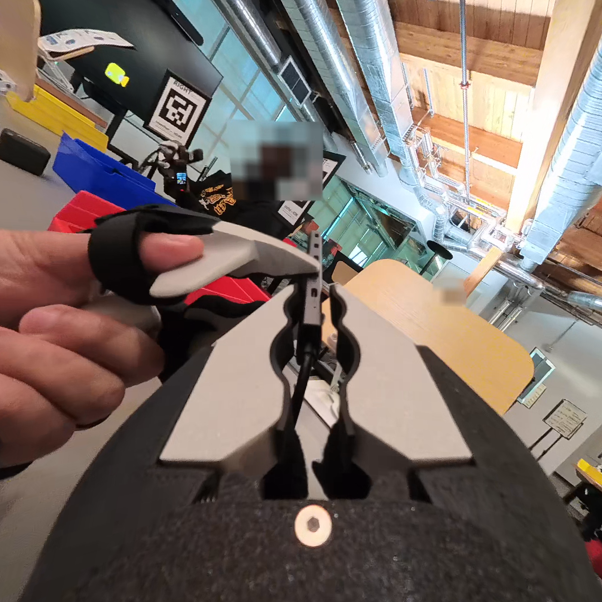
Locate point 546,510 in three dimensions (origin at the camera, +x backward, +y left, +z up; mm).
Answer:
(-50, -45, -38)

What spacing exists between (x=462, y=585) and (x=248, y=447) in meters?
0.04

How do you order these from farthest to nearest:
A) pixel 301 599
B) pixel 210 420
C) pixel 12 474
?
pixel 12 474
pixel 210 420
pixel 301 599

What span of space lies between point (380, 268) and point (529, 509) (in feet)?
1.90

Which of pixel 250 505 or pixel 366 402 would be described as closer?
pixel 250 505

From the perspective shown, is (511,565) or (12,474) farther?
(12,474)

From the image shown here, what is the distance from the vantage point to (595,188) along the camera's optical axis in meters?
2.33

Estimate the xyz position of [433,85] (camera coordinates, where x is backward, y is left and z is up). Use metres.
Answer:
(-3.948, -1.731, 2.748)

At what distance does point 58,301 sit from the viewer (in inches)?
5.78

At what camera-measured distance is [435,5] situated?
3.04 metres

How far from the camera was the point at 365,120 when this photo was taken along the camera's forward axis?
15.240 feet

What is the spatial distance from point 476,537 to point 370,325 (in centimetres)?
6.5

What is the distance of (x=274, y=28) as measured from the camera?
483.5 cm

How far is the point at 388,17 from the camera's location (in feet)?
9.74

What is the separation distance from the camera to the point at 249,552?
0.146 ft

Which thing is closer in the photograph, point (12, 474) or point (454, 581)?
point (454, 581)

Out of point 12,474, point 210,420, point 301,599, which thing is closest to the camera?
point 301,599

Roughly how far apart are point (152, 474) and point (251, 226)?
139.8 centimetres

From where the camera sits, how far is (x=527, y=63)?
106.57 inches

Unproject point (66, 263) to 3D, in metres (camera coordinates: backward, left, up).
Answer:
(-0.142, 0.103, 0.015)

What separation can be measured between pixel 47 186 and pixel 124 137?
410.3 centimetres

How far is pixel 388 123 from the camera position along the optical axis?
4.17 m

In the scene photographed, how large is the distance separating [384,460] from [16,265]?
0.536ft
